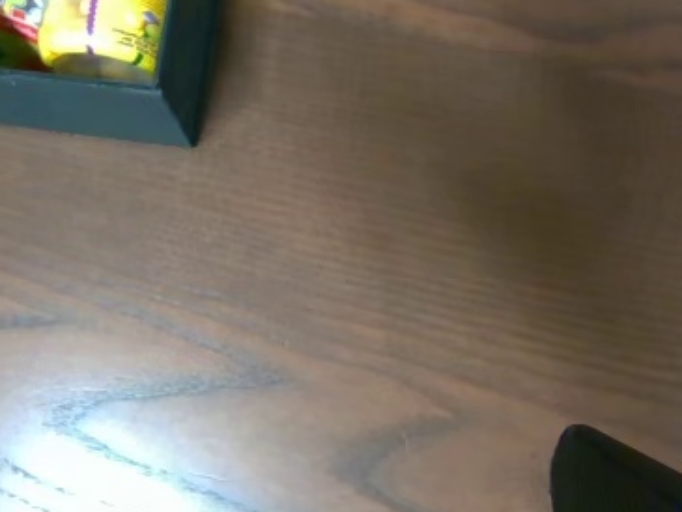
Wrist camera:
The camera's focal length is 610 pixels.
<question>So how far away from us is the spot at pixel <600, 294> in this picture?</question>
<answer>approximately 11.9in</answer>
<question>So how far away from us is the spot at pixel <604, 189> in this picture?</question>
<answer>approximately 12.2in</answer>
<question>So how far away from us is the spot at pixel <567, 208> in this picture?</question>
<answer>approximately 12.1in</answer>
